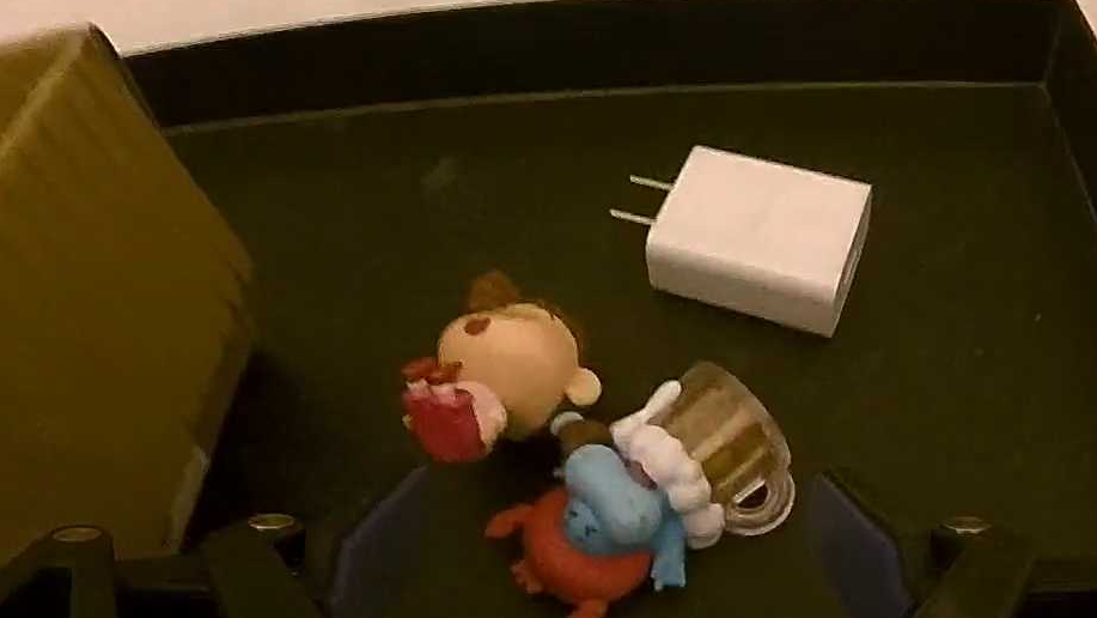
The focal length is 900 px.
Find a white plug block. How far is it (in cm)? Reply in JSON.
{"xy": [768, 240], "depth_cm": 19.4}
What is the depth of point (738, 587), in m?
0.17
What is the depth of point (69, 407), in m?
0.13
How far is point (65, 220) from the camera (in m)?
0.13
